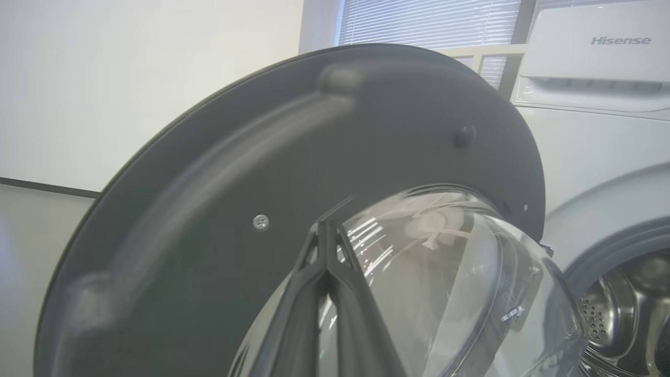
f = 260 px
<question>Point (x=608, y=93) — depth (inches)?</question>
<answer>10.8 in</answer>
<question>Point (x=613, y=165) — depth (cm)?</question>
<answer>27.3 cm</answer>
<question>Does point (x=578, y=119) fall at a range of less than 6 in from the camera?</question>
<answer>no</answer>
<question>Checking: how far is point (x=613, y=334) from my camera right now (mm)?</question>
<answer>321 mm</answer>
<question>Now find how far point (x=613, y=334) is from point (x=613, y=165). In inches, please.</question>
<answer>9.1 in</answer>
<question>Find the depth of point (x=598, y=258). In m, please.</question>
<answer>0.300 m</answer>
